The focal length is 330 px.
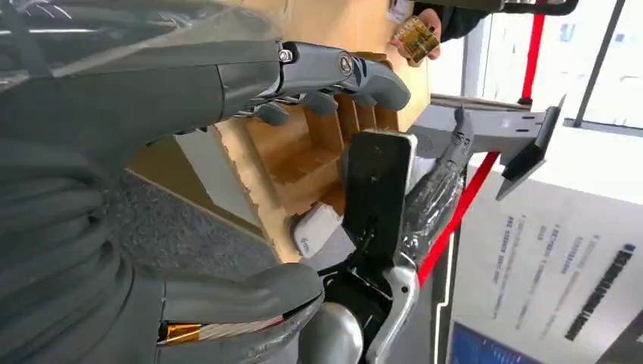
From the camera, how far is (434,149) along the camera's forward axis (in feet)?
4.684

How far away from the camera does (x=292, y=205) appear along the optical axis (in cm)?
48.6

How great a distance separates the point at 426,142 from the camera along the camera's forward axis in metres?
1.429

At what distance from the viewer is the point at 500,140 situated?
1216 millimetres

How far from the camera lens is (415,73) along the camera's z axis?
71.8 cm
